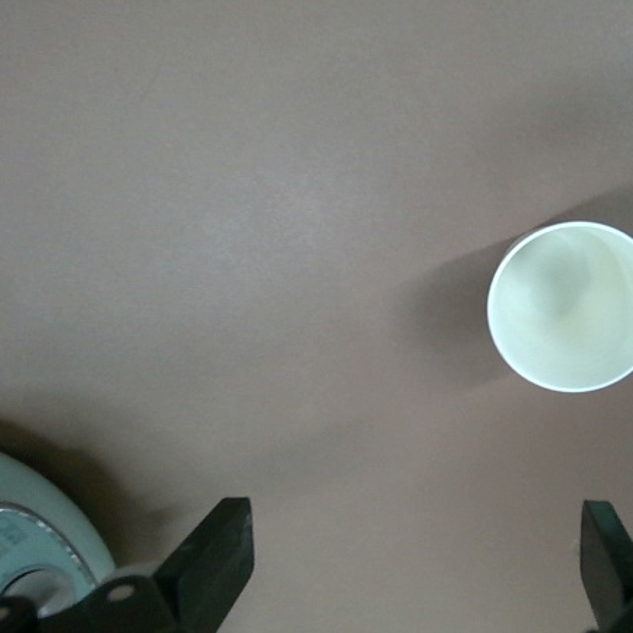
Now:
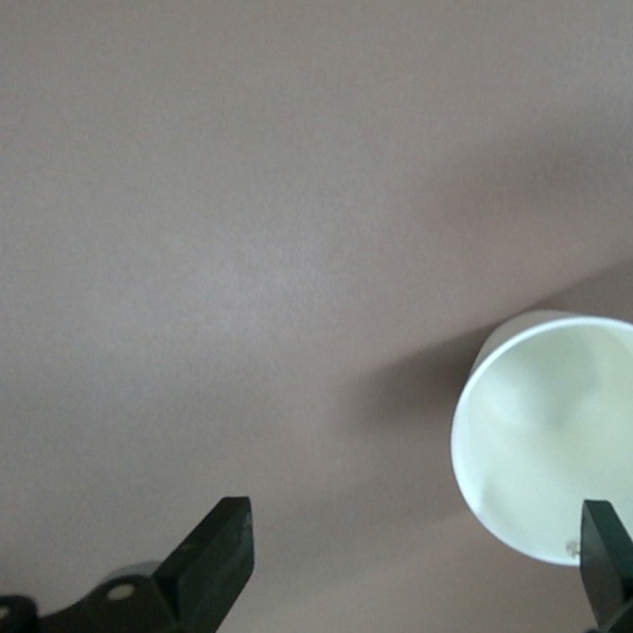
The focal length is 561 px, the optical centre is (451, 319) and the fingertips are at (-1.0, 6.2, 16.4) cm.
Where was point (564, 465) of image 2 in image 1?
[567, 341]
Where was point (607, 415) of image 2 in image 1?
[597, 307]
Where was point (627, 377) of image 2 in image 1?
[612, 274]
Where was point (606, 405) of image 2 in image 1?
[596, 299]
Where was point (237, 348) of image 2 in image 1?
[317, 257]
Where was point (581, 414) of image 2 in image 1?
[578, 306]
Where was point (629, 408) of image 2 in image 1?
[613, 298]
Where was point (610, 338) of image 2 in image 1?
[598, 240]
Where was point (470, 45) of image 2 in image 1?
[497, 18]
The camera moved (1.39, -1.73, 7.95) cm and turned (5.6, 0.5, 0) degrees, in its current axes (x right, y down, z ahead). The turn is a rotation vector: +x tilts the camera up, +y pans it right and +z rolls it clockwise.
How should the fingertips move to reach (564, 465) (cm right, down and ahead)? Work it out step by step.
In image 1: (567, 341)
Lens distortion: small
Corrected for the turn = (567, 341) rotated by (-5.6, -0.5, 0) degrees = (563, 396)
Shift in y = 396 − 465 = -69 px
Pixels from centre = 396 − 319 = 77 px
Depth = (focal length × move down − pixels from centre × move ahead) / shift = (561 × (-1.73) − 77 × 7.95) / (-69) = (-970.53 − 612.15) / (-69) = -1582.68 / (-69) = 22.9 cm
Right of the camera = (x − centre x) × depth / focal length = (564 − 451) × 22.9 / 561 = 4.6 cm
Down from the camera = (y − centre y) × depth / focal length = (465 − 319) × 22.9 / 561 = 6.0 cm
From the fingertips = (right, down, depth) − fingertips = (4.6, 6.0, 22.9) − (-1.0, 6.2, 16.4) = (5.6, -0.2, 6.5) cm
Between the fingers? no
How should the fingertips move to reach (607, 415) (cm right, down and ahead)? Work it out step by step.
In image 1: (597, 307)
Lens distortion: small
Corrected for the turn = (597, 307) rotated by (-5.6, -0.5, 0) degrees = (592, 362)
Shift in y = 362 − 415 = -53 px
Pixels from centre = 362 − 319 = 43 px
Depth = (focal length × move down − pixels from centre × move ahead) / shift = (561 × (-1.73) − 43 × 7.95) / (-53) = (-970.53 − 341.85) / (-53) = -1312.38 / (-53) = 24.8 cm
Right of the camera = (x − centre x) × depth / focal length = (607 − 451) × 24.8 / 561 = 6.9 cm
Down from the camera = (y − centre y) × depth / focal length = (415 − 319) × 24.8 / 561 = 4.2 cm
From the fingertips = (right, down, depth) − fingertips = (6.9, 4.2, 24.8) − (-1.0, 6.2, 16.4) = (7.9, -2.0, 8.4) cm
Between the fingers? no
